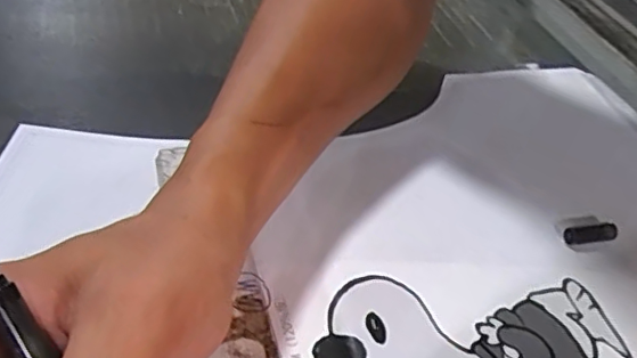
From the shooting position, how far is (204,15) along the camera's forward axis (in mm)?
479

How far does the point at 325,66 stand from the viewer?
1.019ft

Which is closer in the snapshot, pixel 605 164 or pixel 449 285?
pixel 449 285

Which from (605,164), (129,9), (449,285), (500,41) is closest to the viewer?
(449,285)

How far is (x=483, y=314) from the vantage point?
0.315m

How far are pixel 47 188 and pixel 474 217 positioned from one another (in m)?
0.232

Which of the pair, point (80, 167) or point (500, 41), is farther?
point (500, 41)

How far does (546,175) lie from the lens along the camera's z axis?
409 mm

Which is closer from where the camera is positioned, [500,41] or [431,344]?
[431,344]

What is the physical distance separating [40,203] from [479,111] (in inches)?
11.16

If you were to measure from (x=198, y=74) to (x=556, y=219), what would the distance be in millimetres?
232

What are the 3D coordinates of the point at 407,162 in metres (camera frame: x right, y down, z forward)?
(0.051, -0.010, 0.393)

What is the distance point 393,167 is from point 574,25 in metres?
0.289

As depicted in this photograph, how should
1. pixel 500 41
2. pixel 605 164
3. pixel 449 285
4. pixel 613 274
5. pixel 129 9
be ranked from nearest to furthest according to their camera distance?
pixel 449 285 → pixel 613 274 → pixel 605 164 → pixel 129 9 → pixel 500 41

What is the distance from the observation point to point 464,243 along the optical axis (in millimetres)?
347

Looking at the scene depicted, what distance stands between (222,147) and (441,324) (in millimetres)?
134

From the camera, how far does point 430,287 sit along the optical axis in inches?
12.60

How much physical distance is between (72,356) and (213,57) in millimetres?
303

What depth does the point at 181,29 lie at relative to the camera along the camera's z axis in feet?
1.505

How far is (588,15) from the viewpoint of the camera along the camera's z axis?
58.9 cm

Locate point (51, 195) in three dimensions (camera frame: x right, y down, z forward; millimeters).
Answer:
(-139, 9, 323)

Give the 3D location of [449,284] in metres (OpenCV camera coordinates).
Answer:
(0.062, 0.051, 0.324)

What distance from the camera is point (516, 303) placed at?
32.5 centimetres
